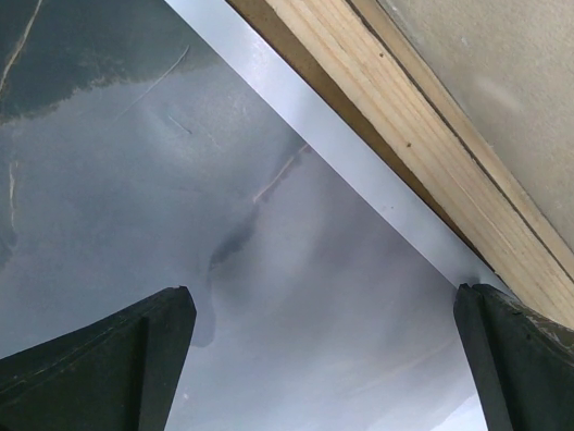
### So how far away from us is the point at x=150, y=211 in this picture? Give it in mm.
About 159 millimeters.

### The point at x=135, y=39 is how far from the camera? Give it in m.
About 0.136 meters.

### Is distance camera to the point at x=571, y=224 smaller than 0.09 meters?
No.

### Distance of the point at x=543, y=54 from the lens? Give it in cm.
About 11.8 centimeters.

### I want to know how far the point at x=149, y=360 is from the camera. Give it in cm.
About 12.2 centimeters.

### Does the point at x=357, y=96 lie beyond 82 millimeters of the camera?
Yes.

